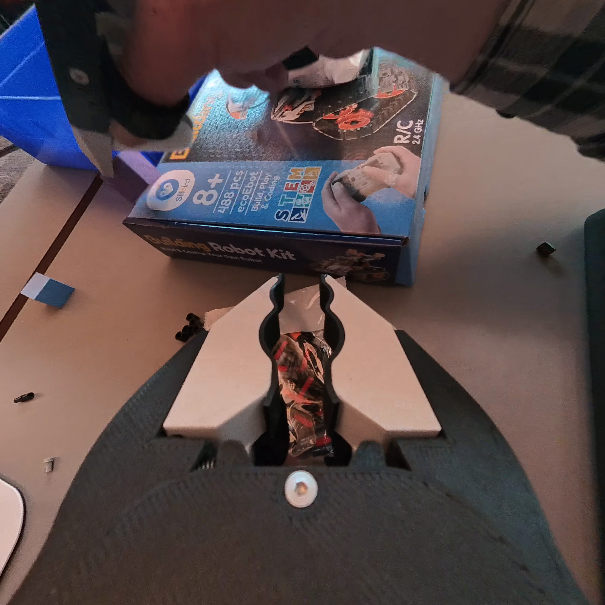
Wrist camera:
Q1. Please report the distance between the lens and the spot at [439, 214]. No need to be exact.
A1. Roughly 22 cm

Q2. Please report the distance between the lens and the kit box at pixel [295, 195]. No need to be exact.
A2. Roughly 19 cm

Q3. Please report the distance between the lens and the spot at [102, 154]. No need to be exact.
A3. Roughly 15 cm

